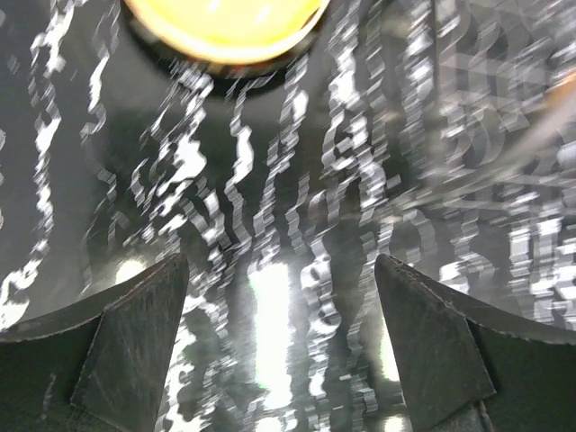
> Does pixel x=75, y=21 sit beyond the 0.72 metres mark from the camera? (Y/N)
N
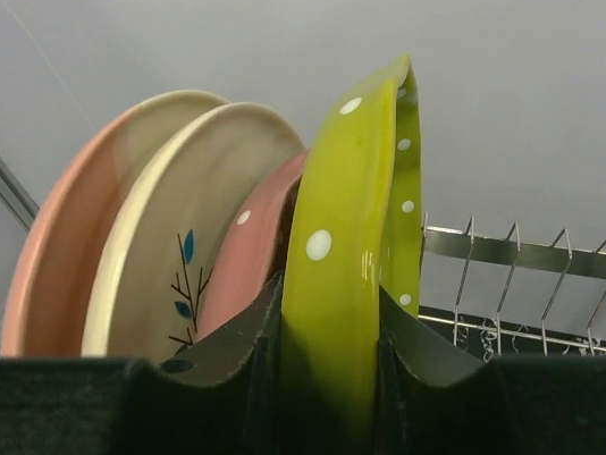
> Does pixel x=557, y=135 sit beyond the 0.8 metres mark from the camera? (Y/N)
N
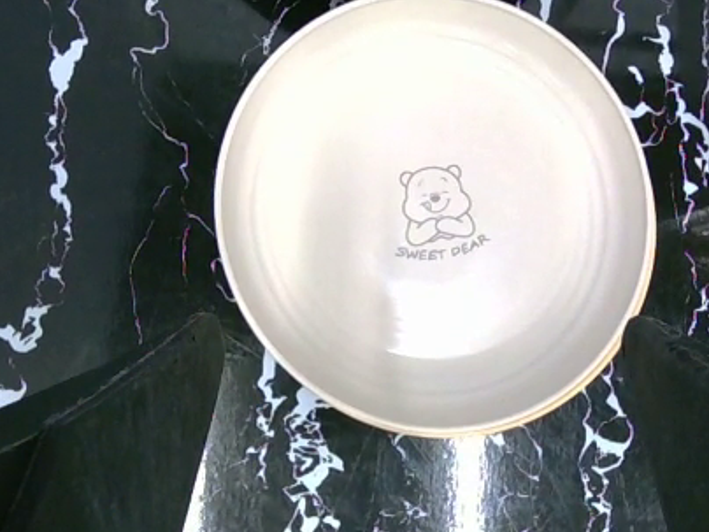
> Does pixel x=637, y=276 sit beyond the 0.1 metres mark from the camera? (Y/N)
Y
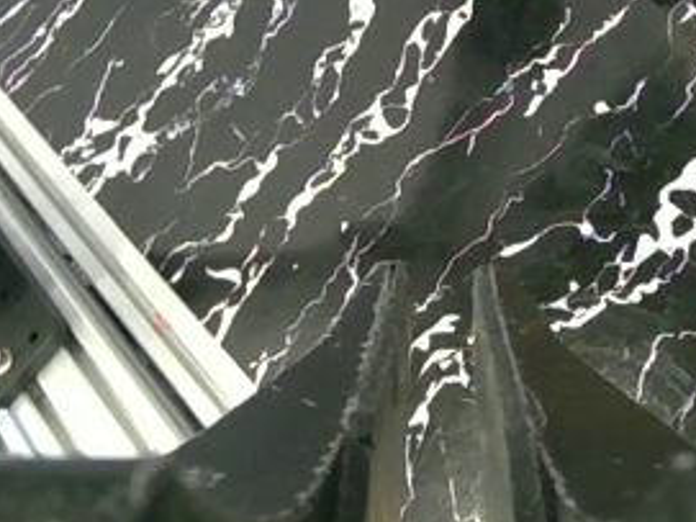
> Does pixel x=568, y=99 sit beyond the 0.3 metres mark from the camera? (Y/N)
Y
